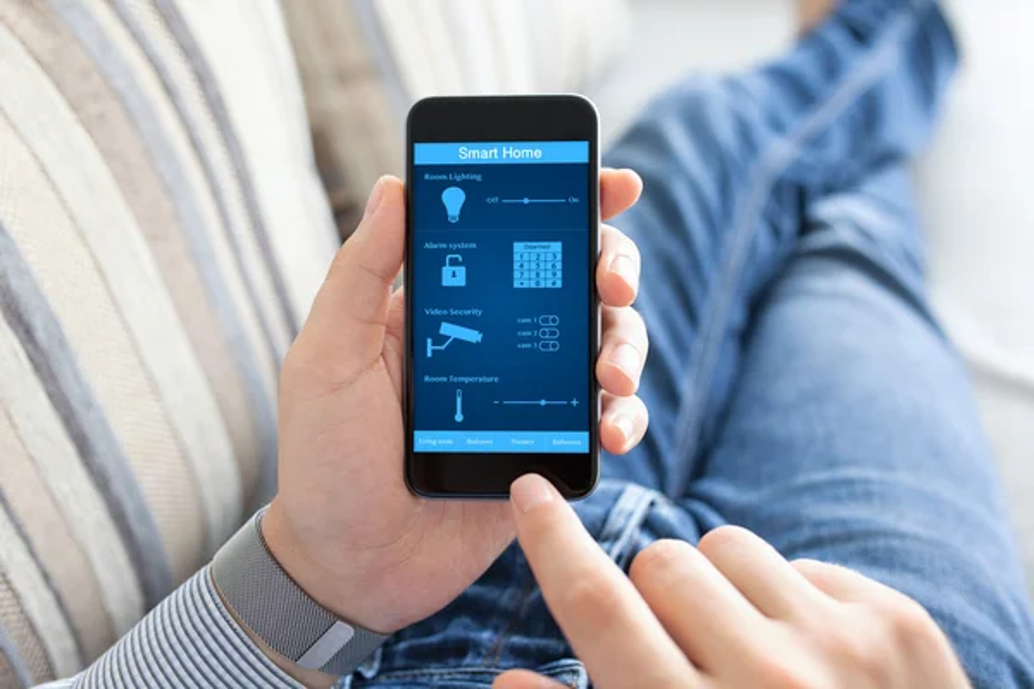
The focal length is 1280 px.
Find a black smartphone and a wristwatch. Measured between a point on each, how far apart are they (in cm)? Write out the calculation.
Black smartphone: at (502, 295), depth ≈ 44.9 cm
Wristwatch: at (286, 608), depth ≈ 43.4 cm
Difference in the image plane ≈ 13.0 cm
Depth difference = 44.9 − 43.4 = 1.5 cm
Straight-line distance = √(difference in the image plane² + depth difference²) = √(13.0² + 1.5²) = 13.1 cm
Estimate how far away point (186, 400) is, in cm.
46.8
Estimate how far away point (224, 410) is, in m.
0.484
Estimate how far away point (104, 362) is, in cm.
44.0
